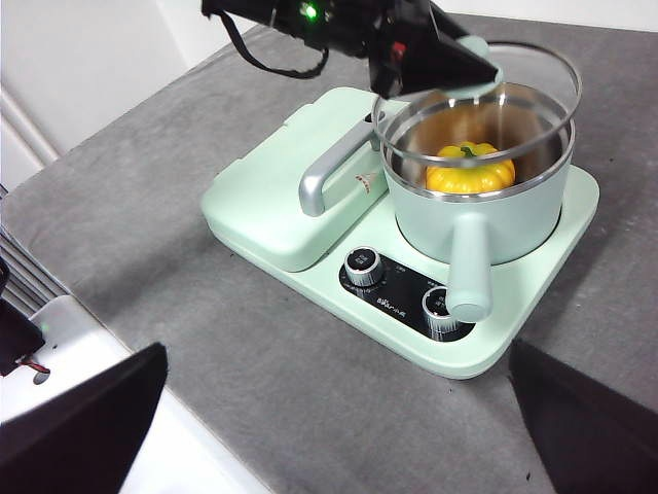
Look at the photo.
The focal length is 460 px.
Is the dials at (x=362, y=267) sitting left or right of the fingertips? right
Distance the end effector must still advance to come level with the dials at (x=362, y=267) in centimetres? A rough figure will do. 27 centimeters
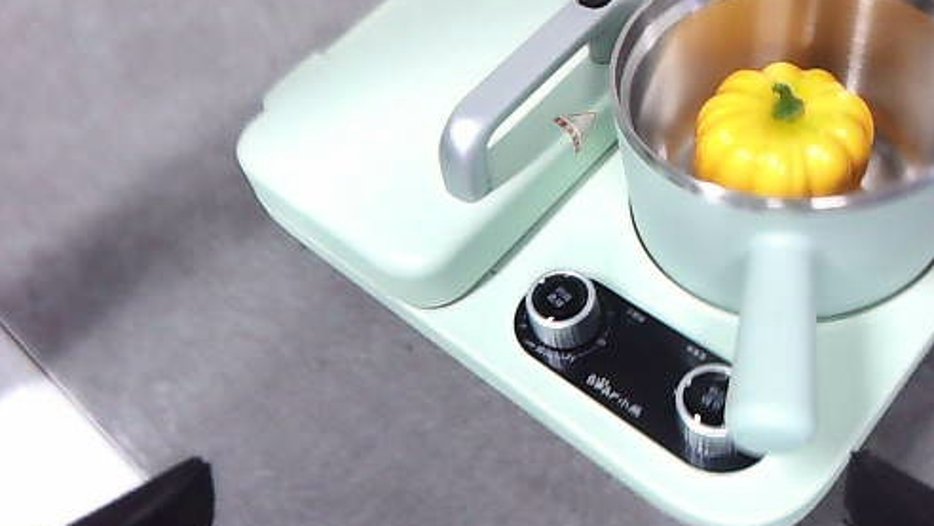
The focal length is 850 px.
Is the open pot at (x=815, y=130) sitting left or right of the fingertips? right
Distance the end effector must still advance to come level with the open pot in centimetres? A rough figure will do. 27 centimeters
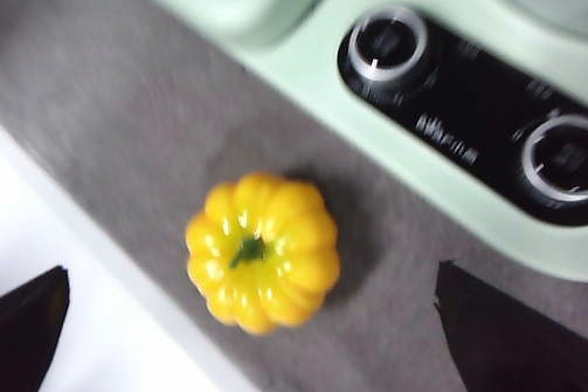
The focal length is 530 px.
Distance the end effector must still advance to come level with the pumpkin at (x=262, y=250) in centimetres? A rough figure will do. 13 centimeters
